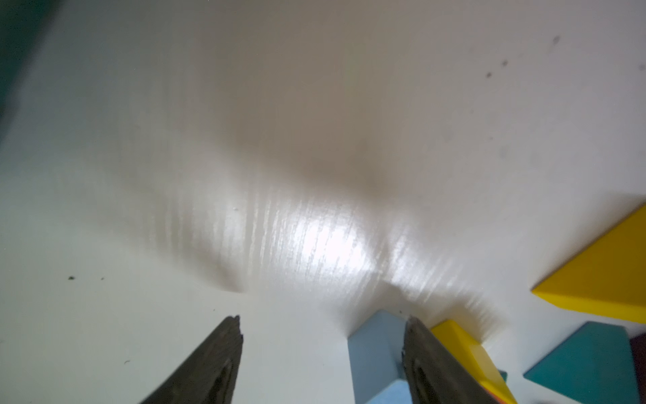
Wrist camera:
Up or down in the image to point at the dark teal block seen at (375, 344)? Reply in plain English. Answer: The answer is down.
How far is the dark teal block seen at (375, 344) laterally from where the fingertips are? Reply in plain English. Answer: For the dark teal block seen at (375, 344): 25 mm right.
